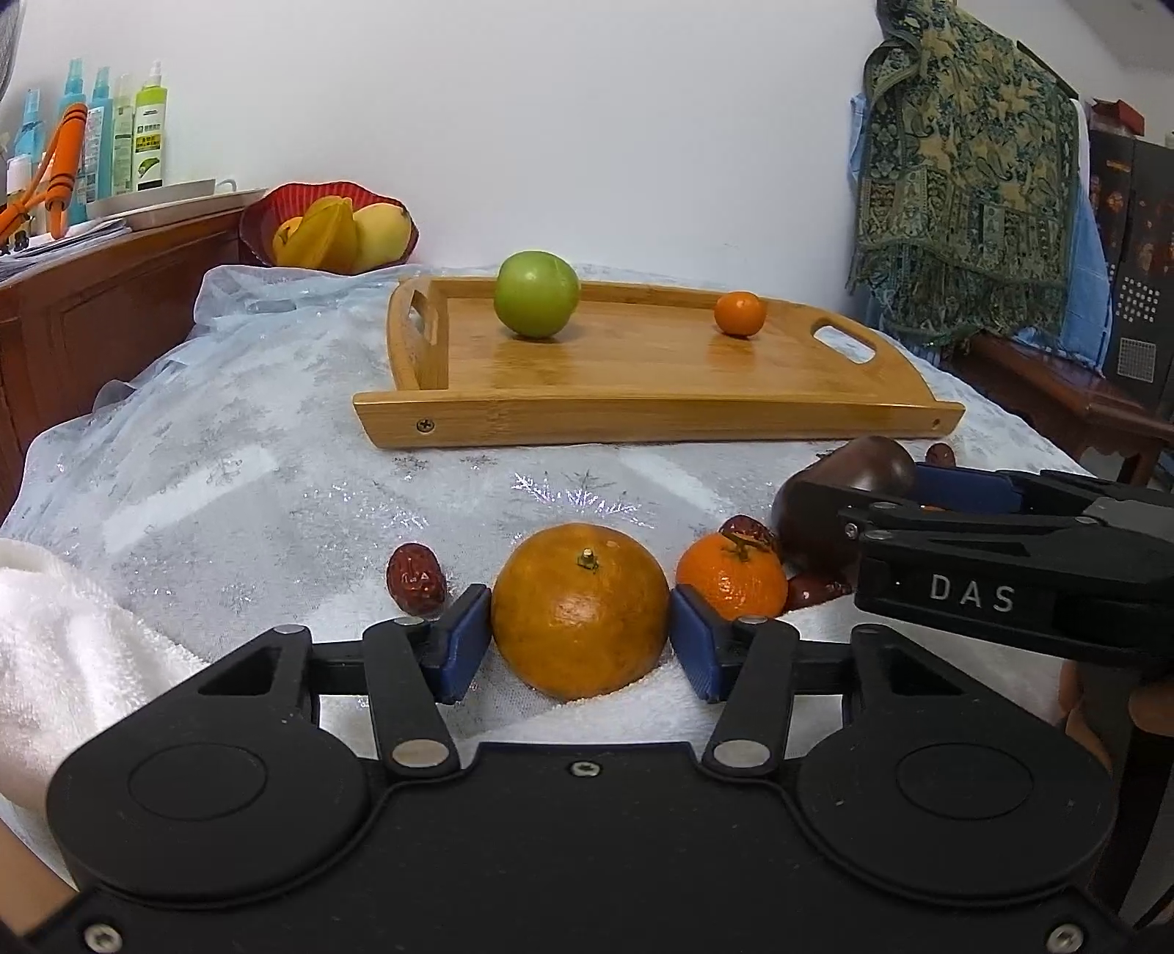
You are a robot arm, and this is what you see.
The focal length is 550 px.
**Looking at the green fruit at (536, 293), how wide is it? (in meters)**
about 0.056 meters

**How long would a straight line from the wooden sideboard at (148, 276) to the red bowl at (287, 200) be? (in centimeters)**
about 26.8 centimeters

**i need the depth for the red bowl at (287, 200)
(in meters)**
about 0.563 meters

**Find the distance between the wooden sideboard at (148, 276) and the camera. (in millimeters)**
about 352 millimeters

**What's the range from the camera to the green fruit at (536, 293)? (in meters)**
about 0.345 meters

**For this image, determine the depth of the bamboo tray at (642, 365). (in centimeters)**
about 35.3 centimeters

